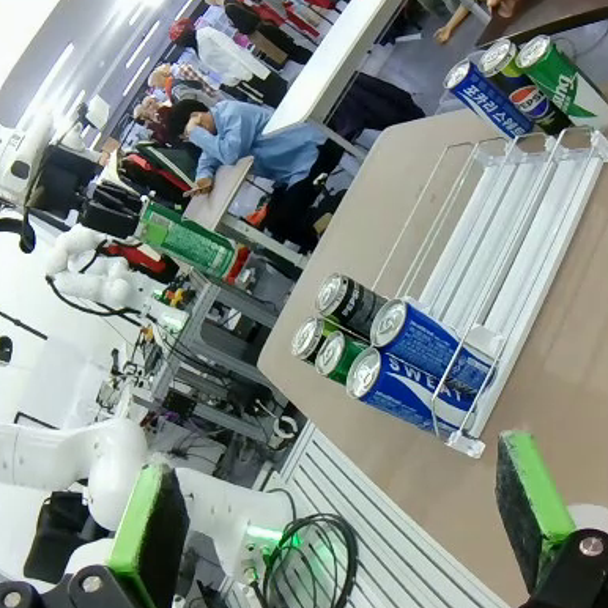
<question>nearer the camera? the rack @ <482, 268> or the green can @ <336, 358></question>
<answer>the green can</answer>
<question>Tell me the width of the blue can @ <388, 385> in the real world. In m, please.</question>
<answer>about 0.052 m</answer>
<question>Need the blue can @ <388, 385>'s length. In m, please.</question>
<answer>about 0.126 m</answer>
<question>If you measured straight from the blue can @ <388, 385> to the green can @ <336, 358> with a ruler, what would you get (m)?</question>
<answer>about 0.089 m</answer>
